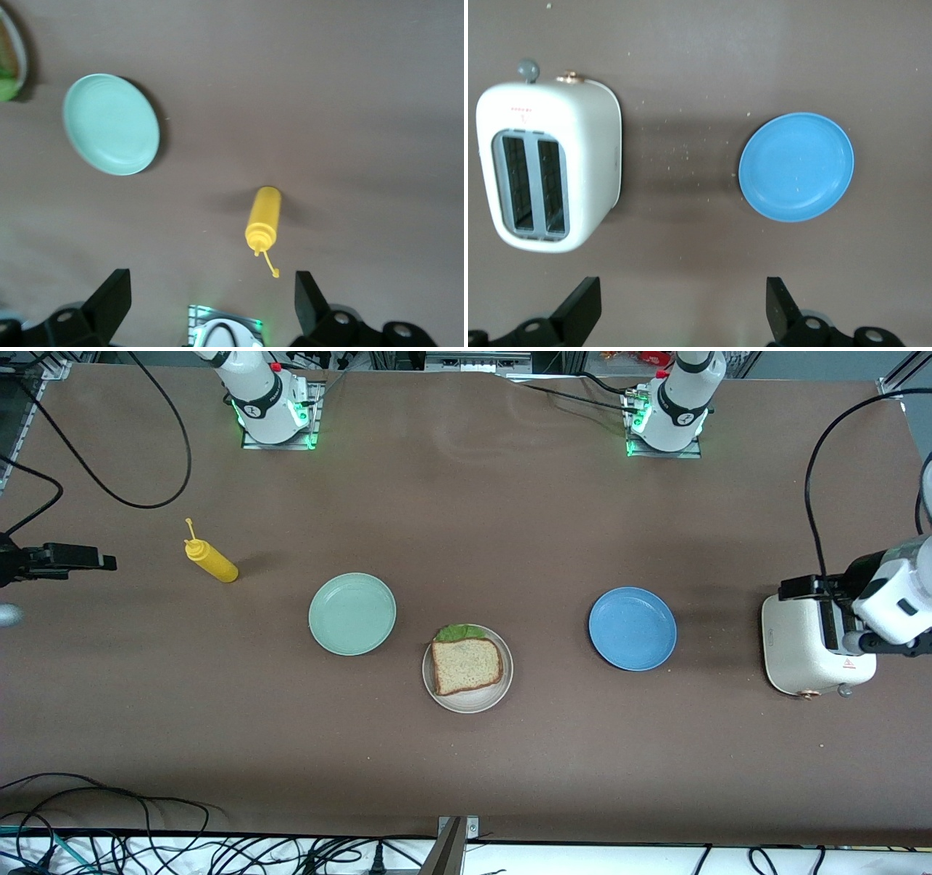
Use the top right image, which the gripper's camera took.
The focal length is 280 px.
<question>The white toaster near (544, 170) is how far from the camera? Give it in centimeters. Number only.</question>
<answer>35.0</answer>
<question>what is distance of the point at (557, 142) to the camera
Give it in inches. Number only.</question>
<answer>13.5</answer>
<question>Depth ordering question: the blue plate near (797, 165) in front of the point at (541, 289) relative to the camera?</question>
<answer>Yes.</answer>
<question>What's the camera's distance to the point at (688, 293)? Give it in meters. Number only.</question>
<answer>0.605</answer>
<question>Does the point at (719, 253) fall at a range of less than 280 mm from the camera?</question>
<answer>No.</answer>
